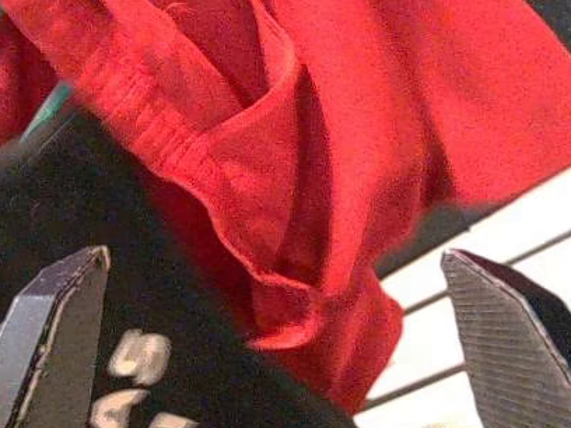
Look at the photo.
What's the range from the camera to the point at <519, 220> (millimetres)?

926 millimetres

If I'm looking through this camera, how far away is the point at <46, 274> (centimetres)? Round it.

9 centimetres

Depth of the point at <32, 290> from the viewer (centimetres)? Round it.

9 centimetres

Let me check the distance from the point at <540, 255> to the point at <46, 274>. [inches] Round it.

36 inches

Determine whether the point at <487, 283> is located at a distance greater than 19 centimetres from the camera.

no

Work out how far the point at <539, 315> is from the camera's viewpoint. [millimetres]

88 millimetres

